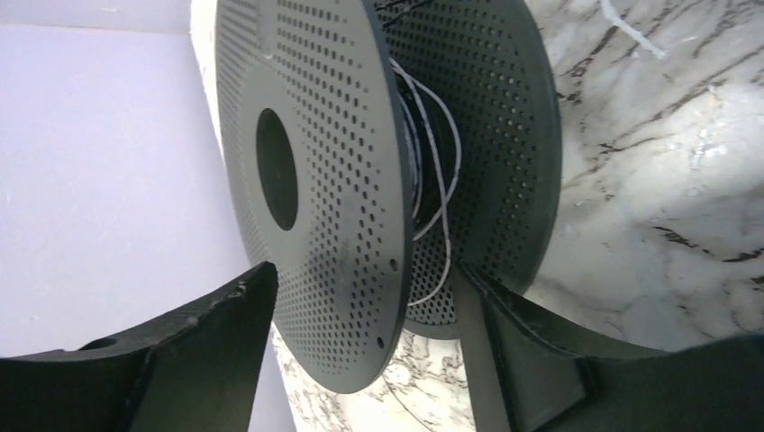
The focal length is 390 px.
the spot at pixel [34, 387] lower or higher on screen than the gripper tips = lower
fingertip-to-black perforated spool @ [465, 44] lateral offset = 1.5in to the right
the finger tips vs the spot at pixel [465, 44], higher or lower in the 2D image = lower
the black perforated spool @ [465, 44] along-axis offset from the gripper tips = 2.6in
